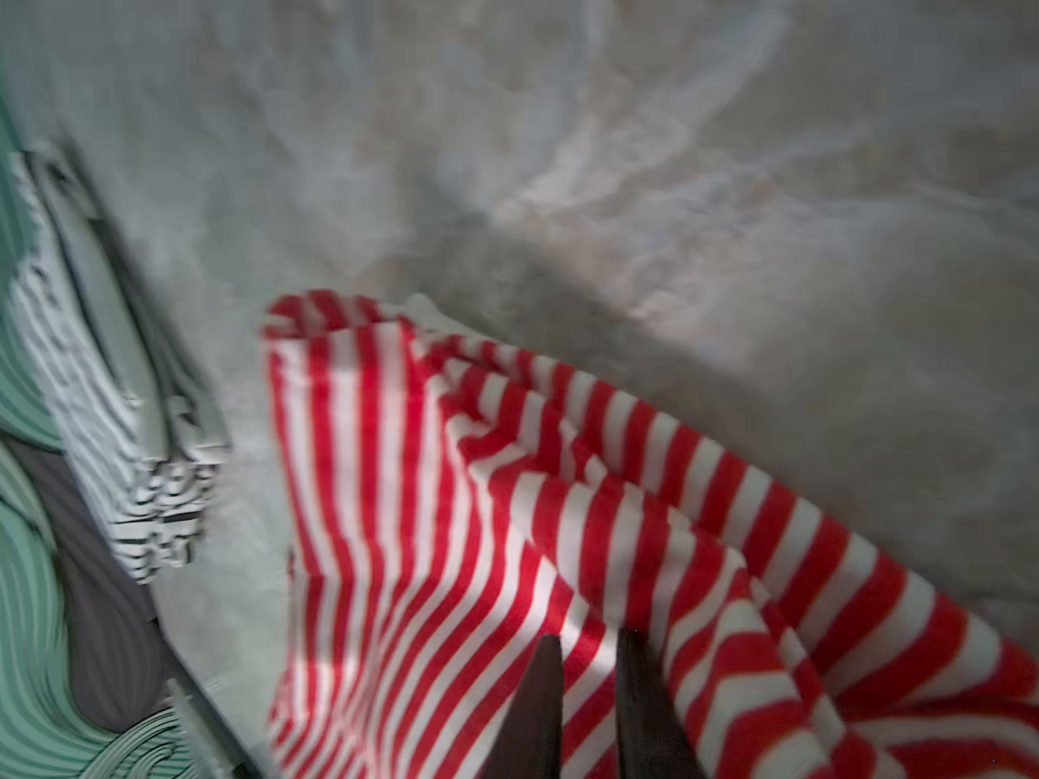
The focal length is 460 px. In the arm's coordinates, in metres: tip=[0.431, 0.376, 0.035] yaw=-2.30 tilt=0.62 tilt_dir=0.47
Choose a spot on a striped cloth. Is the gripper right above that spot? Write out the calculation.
Striped cloth: at (511, 508)
Spot straight below the gripper: (585, 653)
Offset right in the picture ≈ -0.018 m
Offset up in the picture ≈ 0.027 m
Picture right, in the arm's axes = (cos(yaw), sin(yaw)) = (cos(-2.30), sin(-2.30)) = (-0.666, -0.746)
Picture up, in the arm's axes = (-sin(yaw), cos(yaw)) = (0.746, -0.666)
Move = offset right × picture right + offset up × picture up = -0.018 × (-0.666, -0.746) + 0.027 × (0.746, -0.666) = (0.032, -0.005) m
New position = tip + move = (0.431, 0.376) + (0.032, -0.005) = (0.463, 0.371) m
Length of the move = √(0.032² + (-0.005)²) = 0.032 m
Lined up (within 0.02 m)? 0.032 ≥ 0.02, so no
